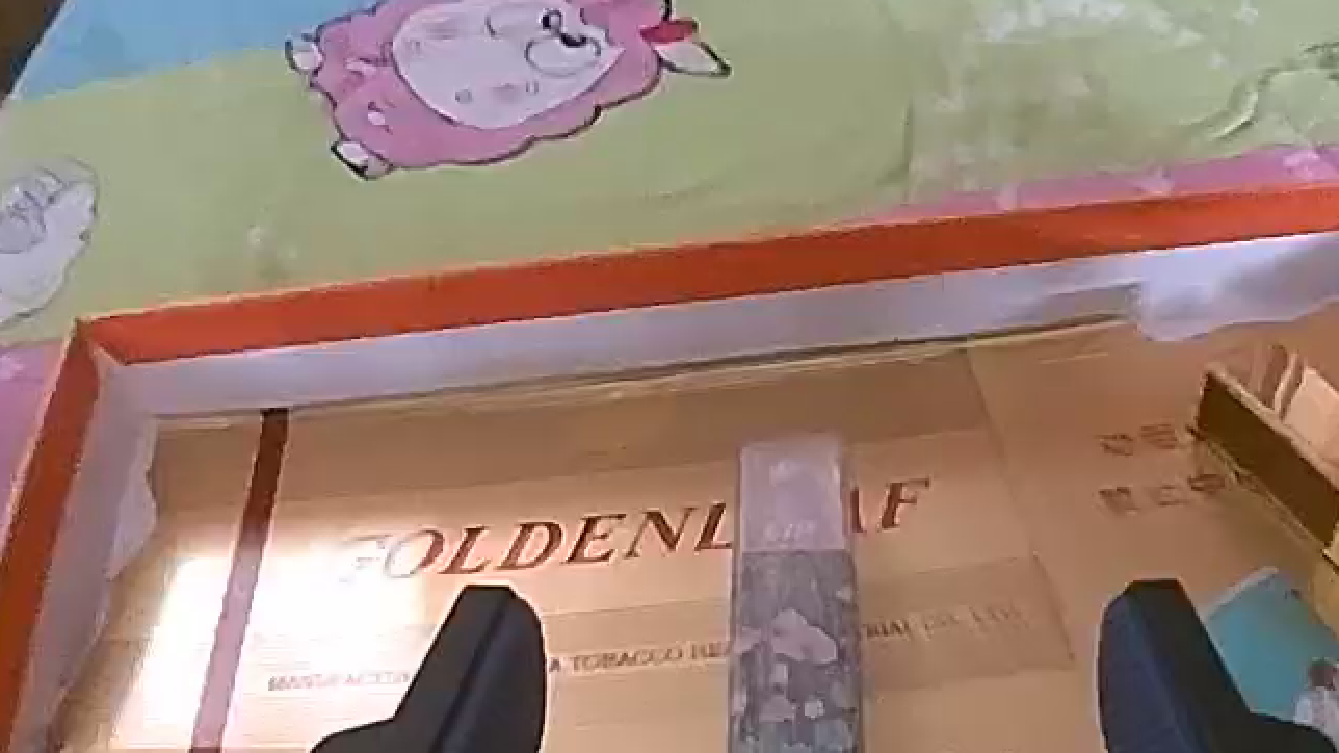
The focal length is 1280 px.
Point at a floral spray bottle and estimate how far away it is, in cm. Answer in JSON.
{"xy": [797, 660], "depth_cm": 18.4}
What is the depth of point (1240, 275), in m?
0.268
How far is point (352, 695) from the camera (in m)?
0.201
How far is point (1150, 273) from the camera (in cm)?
26.5
